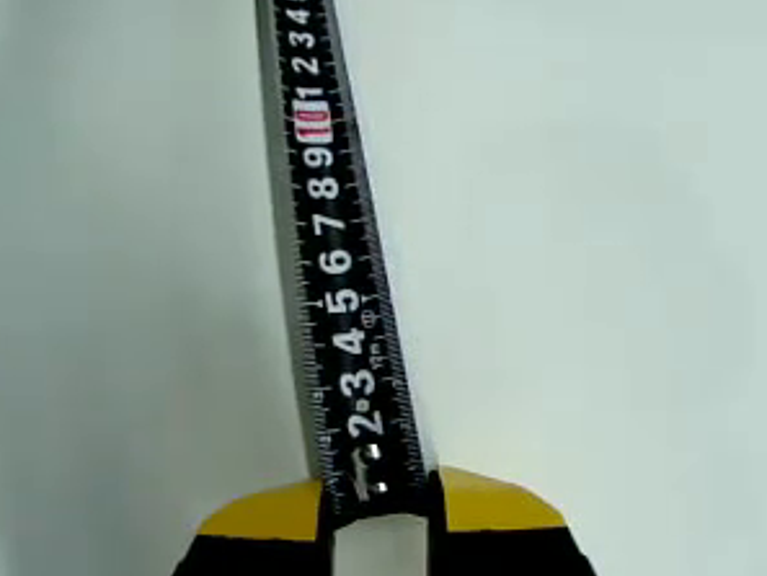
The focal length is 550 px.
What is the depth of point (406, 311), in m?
0.142
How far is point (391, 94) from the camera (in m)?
0.163
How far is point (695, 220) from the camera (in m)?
0.153
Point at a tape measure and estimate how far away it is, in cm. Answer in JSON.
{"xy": [352, 365], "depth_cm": 12.5}
